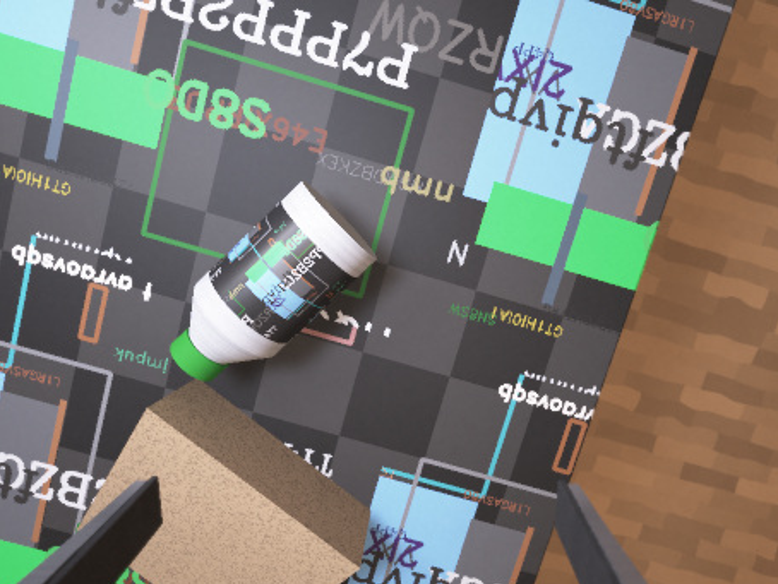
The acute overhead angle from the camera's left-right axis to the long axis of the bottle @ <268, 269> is 43 degrees.
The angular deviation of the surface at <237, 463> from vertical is 1 degree.
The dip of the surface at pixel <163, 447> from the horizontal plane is 24 degrees.
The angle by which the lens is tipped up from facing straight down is 7 degrees.
